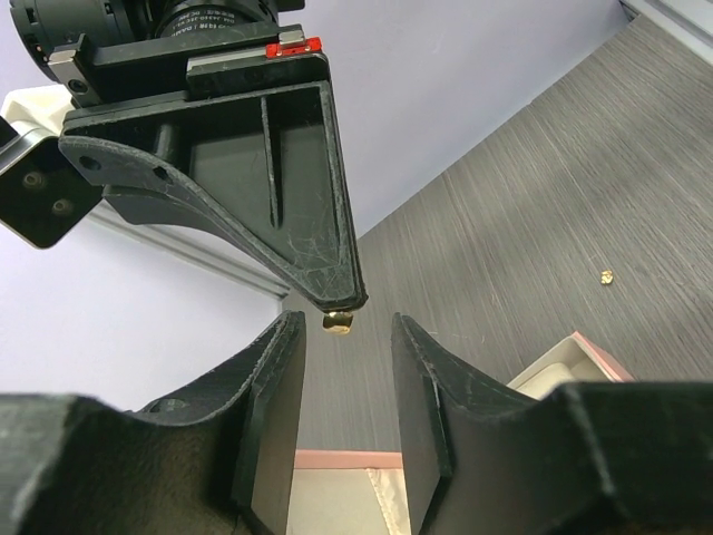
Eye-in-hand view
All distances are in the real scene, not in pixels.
**Now find how far the point at 491,406 is from the point at 516,22. A rough figure will do.**
Roughly 617 mm.

**What distance separates the point at 234,371 from the camera? A rough figure will do.**
Roughly 92 mm.

**Estimate, in the real 3D scene, the distance from the point at 321,484 to the point at 215,250. A rough figure will do.**
Roughly 561 mm.

**the depth at the point at 491,406? A rough figure will do.**
Roughly 72 mm.

